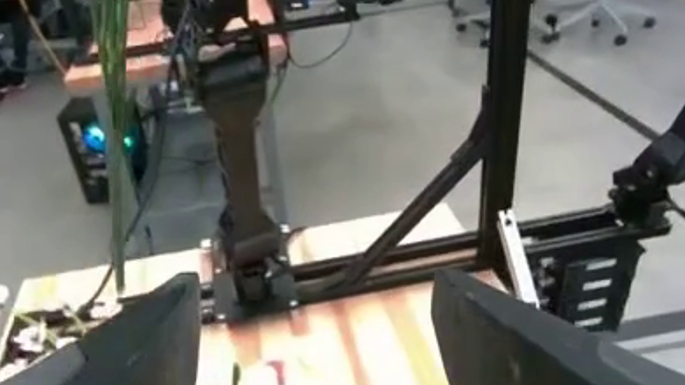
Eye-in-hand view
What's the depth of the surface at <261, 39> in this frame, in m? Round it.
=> 0.61m.
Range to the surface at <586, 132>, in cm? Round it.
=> 309cm.
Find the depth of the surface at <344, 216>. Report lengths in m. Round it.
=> 2.56m.
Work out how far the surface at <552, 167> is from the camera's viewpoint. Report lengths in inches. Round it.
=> 111in.
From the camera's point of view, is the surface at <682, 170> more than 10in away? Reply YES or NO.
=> YES.
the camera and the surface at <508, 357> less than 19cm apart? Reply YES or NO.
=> YES.
